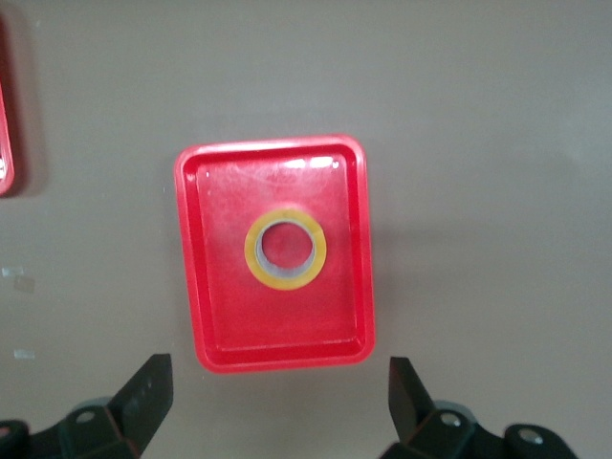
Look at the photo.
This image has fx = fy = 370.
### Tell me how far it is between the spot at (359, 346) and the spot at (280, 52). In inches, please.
17.4 inches

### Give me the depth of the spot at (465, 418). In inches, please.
4.1 inches

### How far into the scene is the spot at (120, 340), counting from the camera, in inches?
22.4 inches

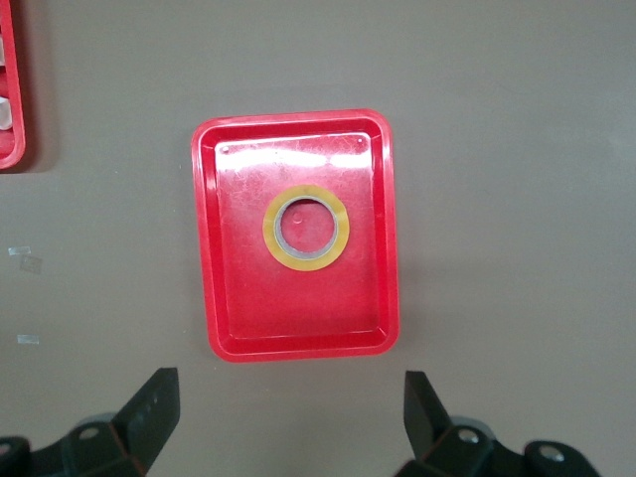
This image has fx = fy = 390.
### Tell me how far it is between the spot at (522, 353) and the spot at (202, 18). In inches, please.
25.9 inches

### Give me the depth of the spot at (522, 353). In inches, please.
22.2 inches

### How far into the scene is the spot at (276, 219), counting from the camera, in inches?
19.7 inches

